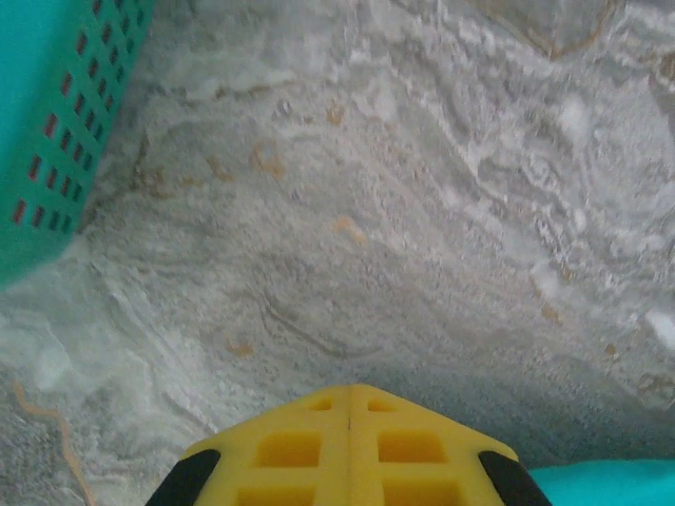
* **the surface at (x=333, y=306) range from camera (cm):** 16.5
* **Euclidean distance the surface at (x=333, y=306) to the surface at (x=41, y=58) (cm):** 11.7
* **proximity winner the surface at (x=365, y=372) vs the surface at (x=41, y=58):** surface at (x=41, y=58)
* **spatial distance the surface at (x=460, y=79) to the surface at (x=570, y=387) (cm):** 14.3
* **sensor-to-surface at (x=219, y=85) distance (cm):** 16.3
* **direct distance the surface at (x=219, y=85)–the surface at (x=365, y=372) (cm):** 12.8
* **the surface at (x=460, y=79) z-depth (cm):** 18.1
